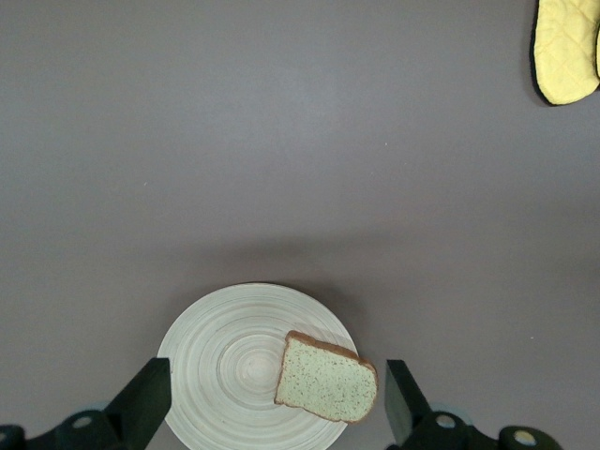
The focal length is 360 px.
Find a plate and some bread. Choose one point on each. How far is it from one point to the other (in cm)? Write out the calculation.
Plate: pixel (223, 346), depth ≈ 54.3 cm
Bread: pixel (325, 380), depth ≈ 52.1 cm
Offset in the image plane ≈ 15.7 cm
Depth offset = 54.3 - 52.1 = 2.2 cm
Total distance = sqrt(offset in the image plane^2 + depth offset^2) = sqrt(15.7^2 + 2.2^2) = 15.9 cm
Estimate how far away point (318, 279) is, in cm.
54.6
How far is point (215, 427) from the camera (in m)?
0.559
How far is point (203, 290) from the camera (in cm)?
54.5
